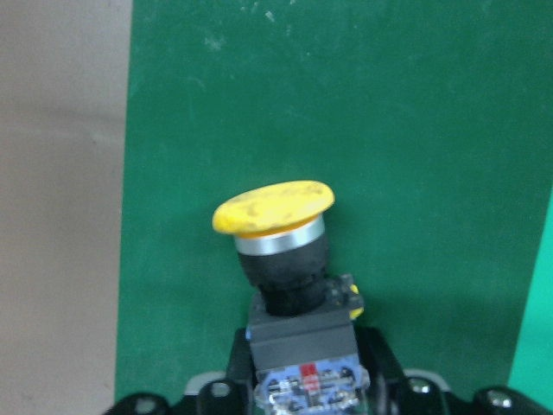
**Estimate the depth separation of pixel [74, 75] relative to pixel [507, 341].
[a] 2 in
[b] 1 in**
a

**What distance separates pixel [224, 12] from the camera?
[a] 9 in
[b] 5 in**
b

**Tell me the distance from the camera to pixel [473, 264].
[a] 11 in
[b] 3 in
[c] 6 in
[d] 2 in**
c

**What is the distance between the camera and pixel [204, 114]?
[a] 1 in
[b] 2 in
[c] 3 in
[d] 5 in**
d

**Which of pixel [98, 127] or pixel [174, 266] is the shorter distance from the camera?
[a] pixel [98, 127]
[b] pixel [174, 266]**
b

